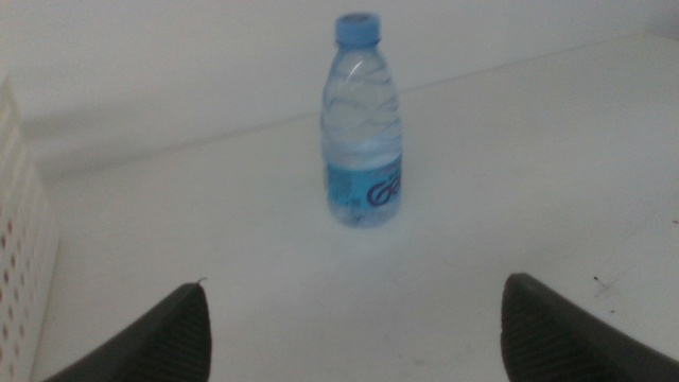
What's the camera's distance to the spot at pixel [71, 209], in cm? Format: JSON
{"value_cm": 46.2}
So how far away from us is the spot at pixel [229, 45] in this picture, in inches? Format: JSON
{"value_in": 20.4}
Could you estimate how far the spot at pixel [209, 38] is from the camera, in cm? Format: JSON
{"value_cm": 50.6}
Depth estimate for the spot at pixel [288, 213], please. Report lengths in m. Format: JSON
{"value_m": 0.427}
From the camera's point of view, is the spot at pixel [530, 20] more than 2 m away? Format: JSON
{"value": false}
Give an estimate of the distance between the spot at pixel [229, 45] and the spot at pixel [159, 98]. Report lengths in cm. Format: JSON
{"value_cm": 9.5}
